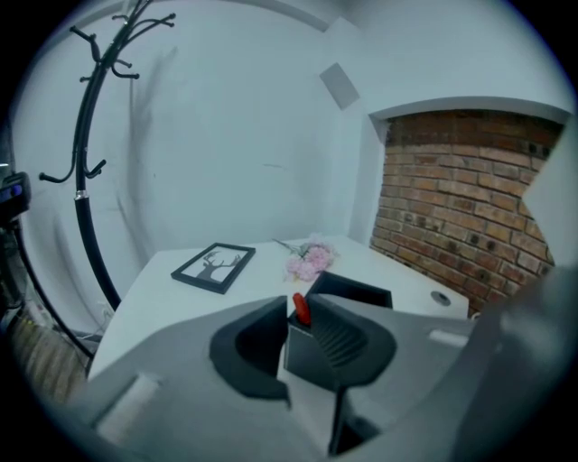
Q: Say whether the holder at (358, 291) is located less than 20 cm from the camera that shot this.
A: Yes
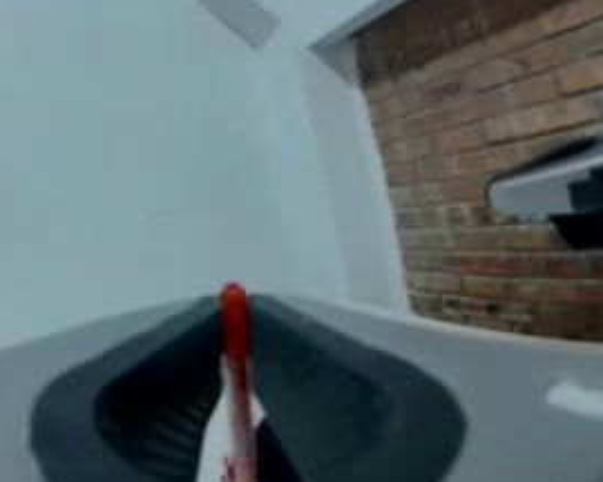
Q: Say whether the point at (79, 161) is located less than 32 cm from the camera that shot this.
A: No
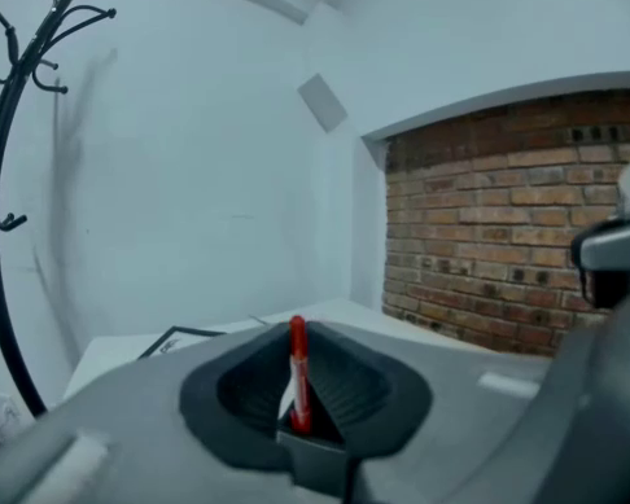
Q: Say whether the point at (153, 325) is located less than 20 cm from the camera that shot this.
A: No
